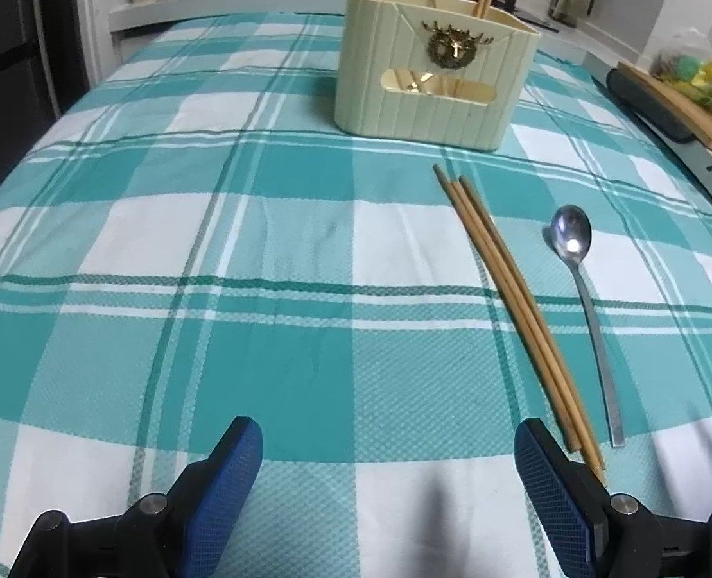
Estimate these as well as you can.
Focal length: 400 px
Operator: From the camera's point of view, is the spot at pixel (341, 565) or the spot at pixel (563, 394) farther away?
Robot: the spot at pixel (563, 394)
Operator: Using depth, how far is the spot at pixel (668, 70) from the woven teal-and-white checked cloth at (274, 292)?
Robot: 1086mm
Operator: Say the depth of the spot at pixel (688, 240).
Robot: 308mm
